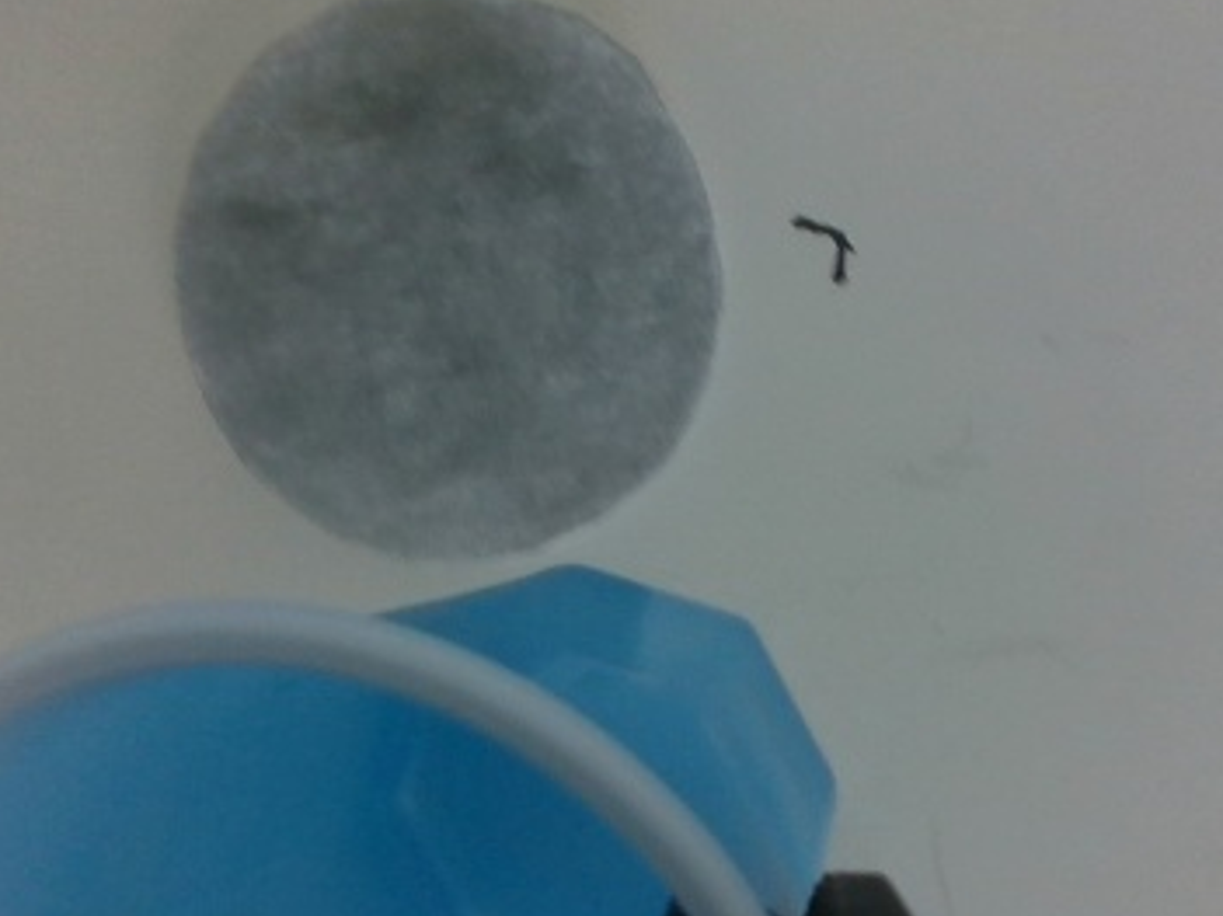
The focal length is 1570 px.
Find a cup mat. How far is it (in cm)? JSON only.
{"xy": [454, 266], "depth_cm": 24.5}
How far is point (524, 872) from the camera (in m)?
0.17
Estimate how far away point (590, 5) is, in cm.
24.9
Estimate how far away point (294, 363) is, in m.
0.25
